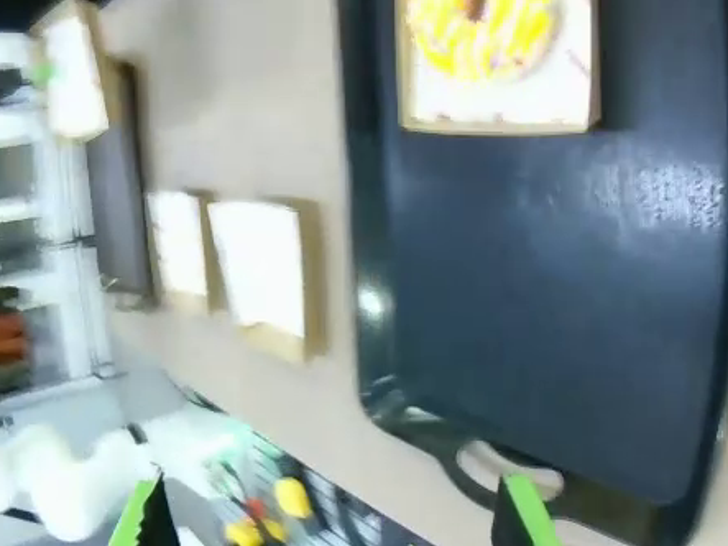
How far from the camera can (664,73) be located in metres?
0.272

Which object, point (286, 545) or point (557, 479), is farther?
point (286, 545)

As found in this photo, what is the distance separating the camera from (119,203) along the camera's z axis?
3.000 ft

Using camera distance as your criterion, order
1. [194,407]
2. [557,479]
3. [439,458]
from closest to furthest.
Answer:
[557,479]
[439,458]
[194,407]

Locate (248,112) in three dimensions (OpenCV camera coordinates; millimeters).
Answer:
(-114, -163, 581)

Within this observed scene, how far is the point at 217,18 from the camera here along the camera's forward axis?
1.952ft

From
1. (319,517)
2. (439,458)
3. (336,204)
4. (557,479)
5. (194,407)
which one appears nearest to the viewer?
(557,479)

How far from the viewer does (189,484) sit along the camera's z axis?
104.3 centimetres

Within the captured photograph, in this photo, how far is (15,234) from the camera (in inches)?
146.60

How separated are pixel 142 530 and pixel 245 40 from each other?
0.545m

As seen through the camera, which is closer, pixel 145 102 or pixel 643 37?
pixel 643 37

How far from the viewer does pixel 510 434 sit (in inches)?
15.45

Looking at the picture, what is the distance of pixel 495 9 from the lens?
302 millimetres

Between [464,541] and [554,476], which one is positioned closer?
[554,476]

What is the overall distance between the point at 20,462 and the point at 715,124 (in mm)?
1036

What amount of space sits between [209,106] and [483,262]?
401mm

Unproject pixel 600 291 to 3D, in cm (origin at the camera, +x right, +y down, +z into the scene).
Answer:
(13.6, 0.9, 32.5)

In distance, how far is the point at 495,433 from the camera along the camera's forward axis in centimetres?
40.4

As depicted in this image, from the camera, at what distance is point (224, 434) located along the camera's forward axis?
3.422 feet

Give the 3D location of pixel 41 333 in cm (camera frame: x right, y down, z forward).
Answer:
(-236.8, 41.0, 393.5)

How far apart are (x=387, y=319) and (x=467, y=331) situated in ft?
0.258

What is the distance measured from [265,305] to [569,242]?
345 mm

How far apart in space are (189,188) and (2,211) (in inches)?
146.84
